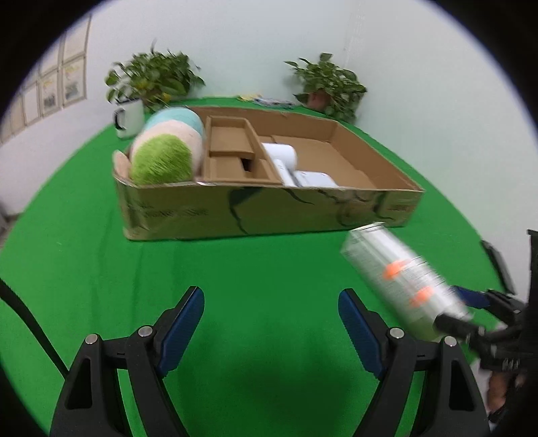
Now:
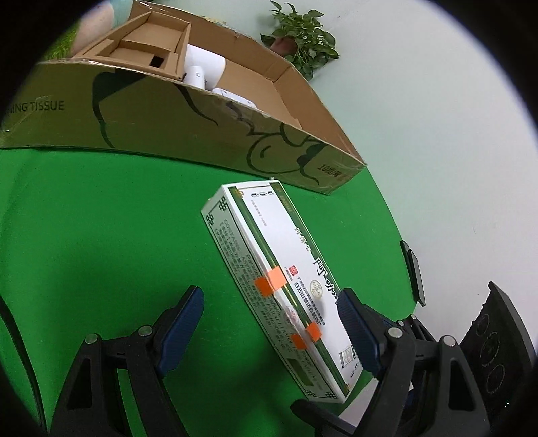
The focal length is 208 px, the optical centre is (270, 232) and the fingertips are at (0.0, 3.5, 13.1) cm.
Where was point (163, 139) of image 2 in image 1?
[281, 222]
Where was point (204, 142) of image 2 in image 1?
[308, 217]
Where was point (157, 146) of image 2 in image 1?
[278, 227]
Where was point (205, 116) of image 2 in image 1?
[306, 202]
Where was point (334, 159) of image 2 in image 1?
[398, 198]
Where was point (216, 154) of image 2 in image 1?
[318, 223]
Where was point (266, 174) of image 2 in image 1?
[353, 226]
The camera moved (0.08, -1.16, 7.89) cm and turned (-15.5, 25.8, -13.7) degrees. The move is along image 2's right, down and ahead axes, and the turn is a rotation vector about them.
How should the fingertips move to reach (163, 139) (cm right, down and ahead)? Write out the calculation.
Same point in image 1: (281, 222)
Lens distortion: too large to triangulate
Depth ≈ 12.7 cm
Right of the camera ≈ -7.9 cm
Down from the camera ≈ -6.8 cm
From the fingertips = (right, down, depth) − fingertips = (-7.9, -6.8, 12.7) − (0.0, 3.5, 13.1) = (-7.9, -10.3, -0.4) cm
Would the fingertips close on that exact spot? no
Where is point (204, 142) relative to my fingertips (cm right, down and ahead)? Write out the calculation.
Same point in image 1: (308, 217)
Lens distortion: too large to triangulate
Depth ≈ 14.4 cm
Right of the camera ≈ -5.1 cm
Down from the camera ≈ -7.0 cm
From the fingertips = (right, down, depth) − fingertips = (-5.1, -7.0, 14.4) − (0.0, 3.5, 13.1) = (-5.1, -10.5, 1.3) cm
Would the fingertips close on that exact spot? no
